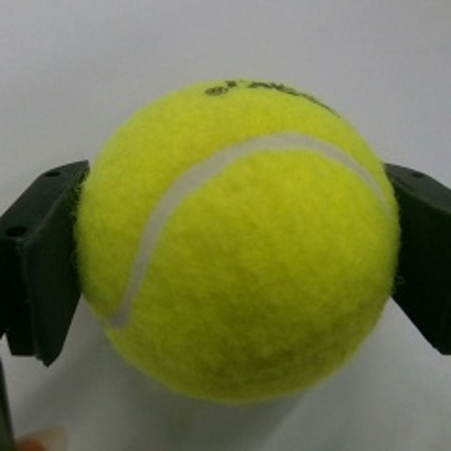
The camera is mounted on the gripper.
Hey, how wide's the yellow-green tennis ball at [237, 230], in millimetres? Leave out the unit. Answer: 64
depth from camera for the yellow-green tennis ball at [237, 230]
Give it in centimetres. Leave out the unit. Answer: 6.5
